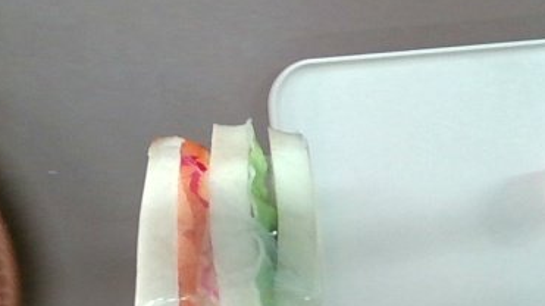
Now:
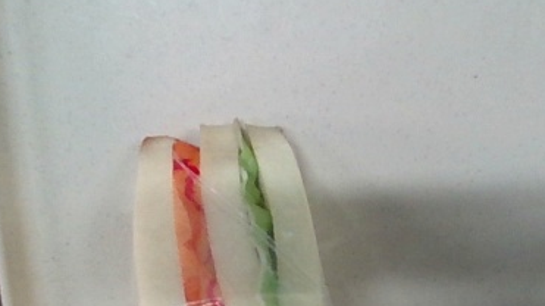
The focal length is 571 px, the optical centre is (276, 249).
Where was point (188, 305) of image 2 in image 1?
moved
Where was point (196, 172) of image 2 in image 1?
moved
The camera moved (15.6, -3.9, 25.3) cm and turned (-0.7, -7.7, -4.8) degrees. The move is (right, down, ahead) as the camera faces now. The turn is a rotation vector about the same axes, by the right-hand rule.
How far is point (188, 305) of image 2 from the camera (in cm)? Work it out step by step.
In image 1: it moved, so can't triangulate
Depth ≈ 14.2 cm
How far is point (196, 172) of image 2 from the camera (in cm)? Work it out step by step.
In image 1: it moved, so can't triangulate
Depth ≈ 16.5 cm
